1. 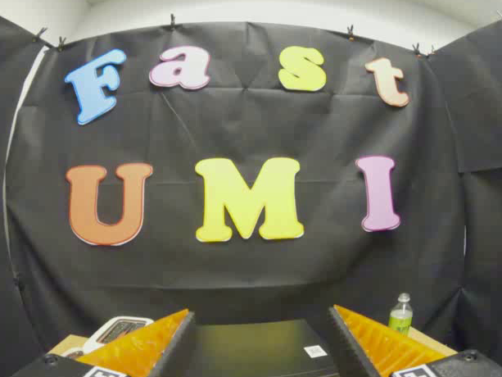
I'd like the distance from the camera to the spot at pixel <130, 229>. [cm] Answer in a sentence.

The depth is 78.3cm.

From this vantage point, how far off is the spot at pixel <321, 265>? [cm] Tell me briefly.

Looks like 80.3cm.

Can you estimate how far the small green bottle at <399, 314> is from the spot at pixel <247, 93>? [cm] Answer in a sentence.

They're about 95.3cm apart.

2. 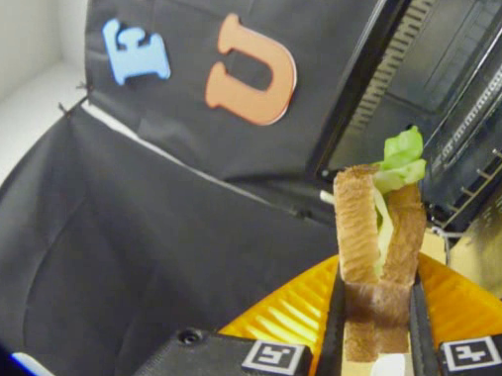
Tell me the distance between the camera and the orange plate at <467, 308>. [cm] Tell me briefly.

Close to 8.0cm.

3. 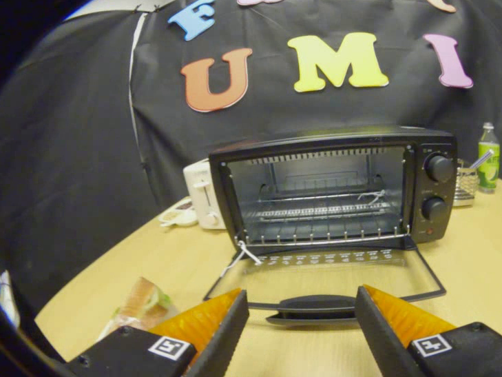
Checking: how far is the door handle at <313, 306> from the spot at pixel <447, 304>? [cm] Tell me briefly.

Looks like 16.2cm.

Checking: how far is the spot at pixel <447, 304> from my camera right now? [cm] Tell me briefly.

14.3cm or so.

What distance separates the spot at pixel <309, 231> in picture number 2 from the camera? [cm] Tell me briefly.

About 106.2cm from the camera.

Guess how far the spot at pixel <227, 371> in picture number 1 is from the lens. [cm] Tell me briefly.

Somewhere near 31.3cm.

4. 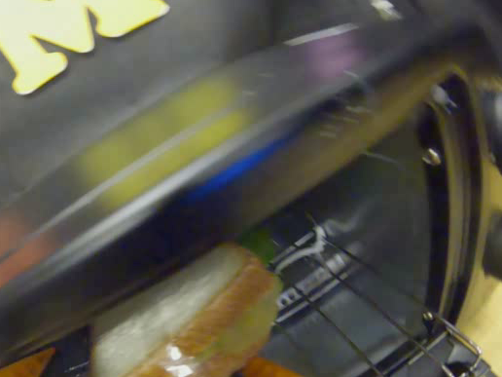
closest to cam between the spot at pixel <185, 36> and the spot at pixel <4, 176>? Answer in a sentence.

Pretty sure it's the spot at pixel <4, 176>.

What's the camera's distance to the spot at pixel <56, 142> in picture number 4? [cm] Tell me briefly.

Maybe 48.5cm.

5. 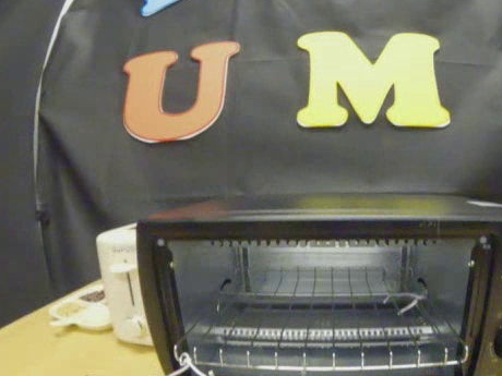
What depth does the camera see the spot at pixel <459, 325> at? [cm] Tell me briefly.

Somewhere near 22.6cm.

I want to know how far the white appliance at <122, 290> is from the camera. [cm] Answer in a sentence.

That's 40.2cm.

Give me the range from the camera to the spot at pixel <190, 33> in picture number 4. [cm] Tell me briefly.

Estimated at 53.5cm.

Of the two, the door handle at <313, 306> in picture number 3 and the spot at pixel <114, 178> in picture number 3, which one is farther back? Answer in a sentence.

It's the spot at pixel <114, 178> in picture number 3.

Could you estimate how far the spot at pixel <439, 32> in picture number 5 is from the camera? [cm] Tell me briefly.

74.6cm or so.

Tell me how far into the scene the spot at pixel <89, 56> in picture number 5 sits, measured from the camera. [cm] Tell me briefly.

Depth: 92.6cm.

